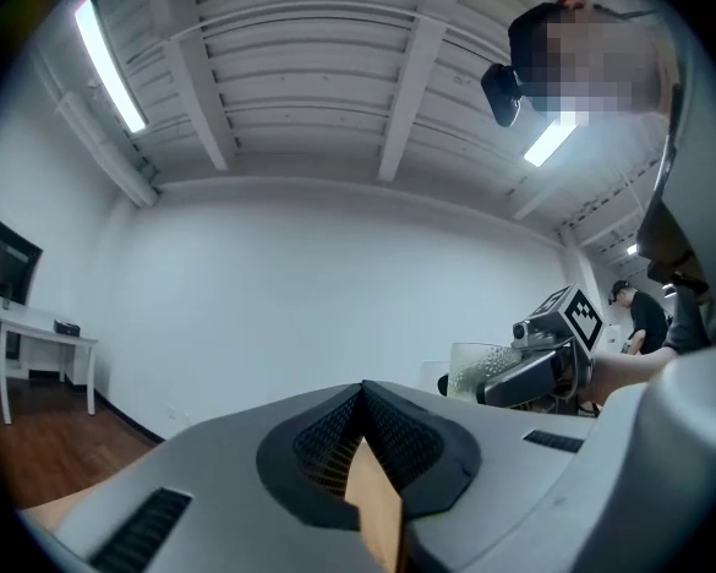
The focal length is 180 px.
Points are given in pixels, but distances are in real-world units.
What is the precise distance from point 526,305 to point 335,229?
77.44 inches

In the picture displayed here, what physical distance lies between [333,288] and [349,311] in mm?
209

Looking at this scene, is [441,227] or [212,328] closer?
[212,328]

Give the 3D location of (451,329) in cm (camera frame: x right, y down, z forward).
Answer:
(71.4, 33.6, 130.5)

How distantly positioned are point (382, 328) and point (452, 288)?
0.68 meters

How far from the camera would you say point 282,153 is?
5.048 feet

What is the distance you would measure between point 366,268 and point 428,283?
51.3 cm

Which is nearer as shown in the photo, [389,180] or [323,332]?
[323,332]

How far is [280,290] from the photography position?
1.31m

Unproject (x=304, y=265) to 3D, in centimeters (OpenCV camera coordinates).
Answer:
(-41.4, -16.5, 138.6)

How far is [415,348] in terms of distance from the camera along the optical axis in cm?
124.9

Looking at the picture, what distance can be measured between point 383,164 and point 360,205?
1.340ft

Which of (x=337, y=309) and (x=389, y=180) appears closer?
(x=337, y=309)

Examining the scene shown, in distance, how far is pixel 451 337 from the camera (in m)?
1.29

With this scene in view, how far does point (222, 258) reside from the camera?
1349mm

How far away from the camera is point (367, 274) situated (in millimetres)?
1398

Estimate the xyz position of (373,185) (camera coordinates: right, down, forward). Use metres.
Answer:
(0.140, -0.914, 1.539)

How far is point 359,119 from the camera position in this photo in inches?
47.81

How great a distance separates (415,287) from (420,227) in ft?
1.93

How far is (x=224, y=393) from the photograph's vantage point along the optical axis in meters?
1.04

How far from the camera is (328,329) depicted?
49.32 inches
